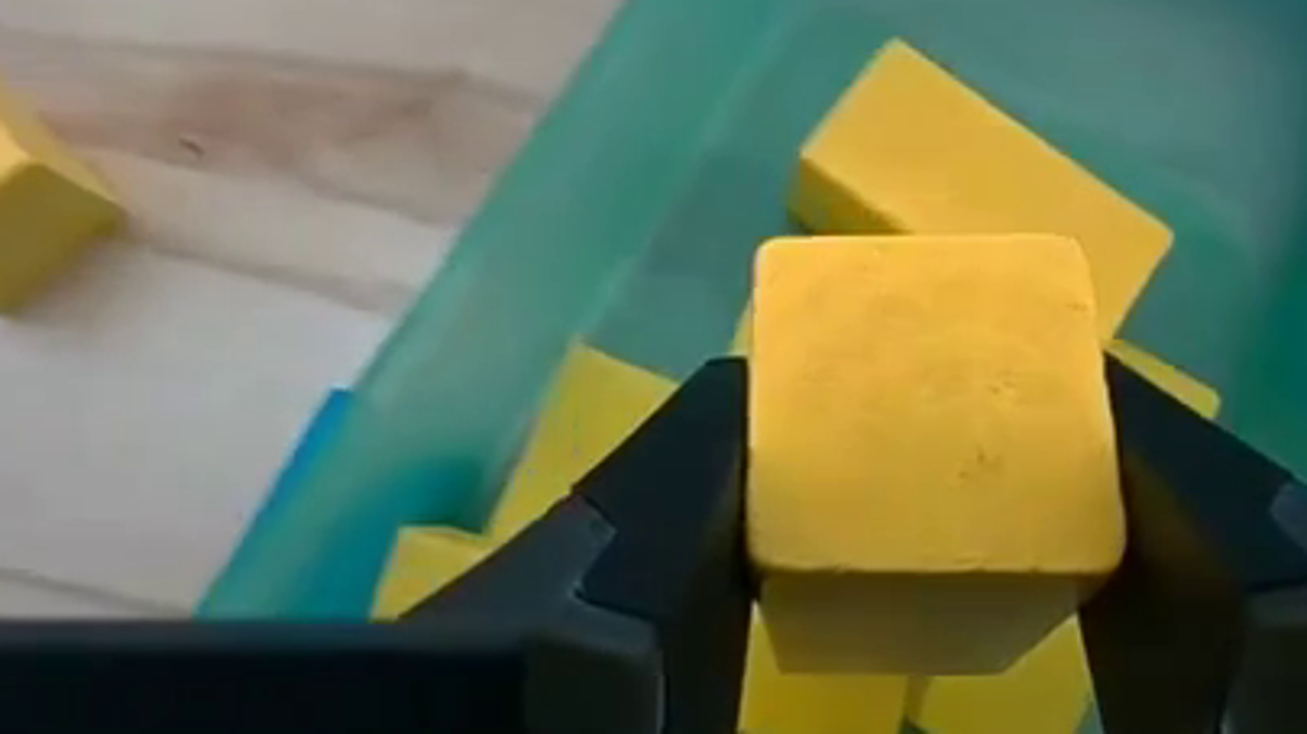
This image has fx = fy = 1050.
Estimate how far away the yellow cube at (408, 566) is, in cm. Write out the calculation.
Physical span ≈ 1.5 cm
Endpoints: (375, 590), (463, 530)
Apparent span = √((463 - 375)² + (590 - 530)²) = 107 px
Distance from the camera = focal length · physical span / apparent span = 1050 · 1.5 / 107 = 14.7 cm
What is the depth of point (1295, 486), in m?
0.07
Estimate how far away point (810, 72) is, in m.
0.22
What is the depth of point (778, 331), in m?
0.09
